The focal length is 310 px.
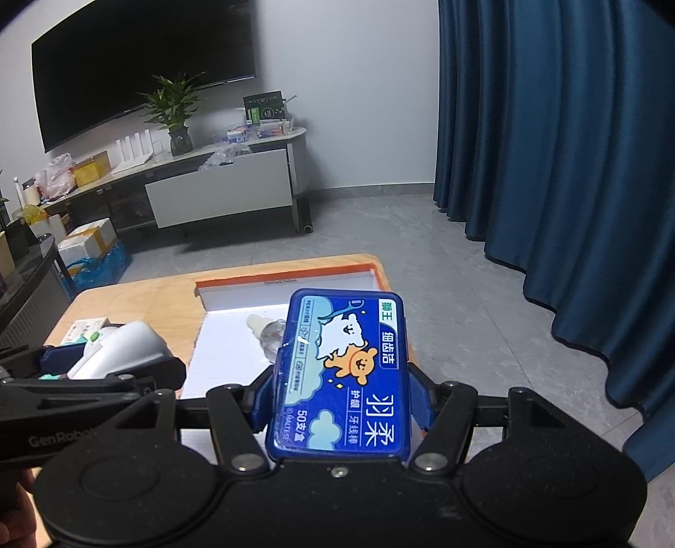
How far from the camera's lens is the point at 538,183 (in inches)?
33.41

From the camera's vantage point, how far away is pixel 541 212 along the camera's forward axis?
34.72 inches

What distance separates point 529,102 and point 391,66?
798 millimetres

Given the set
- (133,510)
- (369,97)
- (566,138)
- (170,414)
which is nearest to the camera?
(133,510)

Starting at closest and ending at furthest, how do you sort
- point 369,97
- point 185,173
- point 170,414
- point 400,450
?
point 170,414
point 400,450
point 185,173
point 369,97

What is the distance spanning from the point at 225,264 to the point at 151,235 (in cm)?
68.5

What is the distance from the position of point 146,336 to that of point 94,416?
71 mm

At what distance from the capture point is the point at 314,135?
4.727ft

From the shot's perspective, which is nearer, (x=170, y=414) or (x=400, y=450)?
(x=170, y=414)

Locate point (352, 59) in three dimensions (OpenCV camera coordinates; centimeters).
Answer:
(5.5, -113.7, 118.7)

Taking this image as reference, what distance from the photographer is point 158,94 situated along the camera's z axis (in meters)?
0.970

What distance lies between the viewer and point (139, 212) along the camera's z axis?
4.121ft

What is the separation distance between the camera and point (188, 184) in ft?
3.439

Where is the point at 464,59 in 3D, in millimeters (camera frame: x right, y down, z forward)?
(503, -968, 934)

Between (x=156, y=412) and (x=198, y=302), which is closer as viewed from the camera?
(x=156, y=412)

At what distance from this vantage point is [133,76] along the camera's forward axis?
98.9cm

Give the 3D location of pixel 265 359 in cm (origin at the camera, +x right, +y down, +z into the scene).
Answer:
(-7.9, 6.6, 32.3)

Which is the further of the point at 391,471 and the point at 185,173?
the point at 185,173

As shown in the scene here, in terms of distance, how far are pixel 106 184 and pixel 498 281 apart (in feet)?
5.568

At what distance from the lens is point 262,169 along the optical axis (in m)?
1.064

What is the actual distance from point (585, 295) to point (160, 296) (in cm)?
97.9

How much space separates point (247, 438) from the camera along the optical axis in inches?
2.64

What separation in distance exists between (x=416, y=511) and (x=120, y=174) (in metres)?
1.609
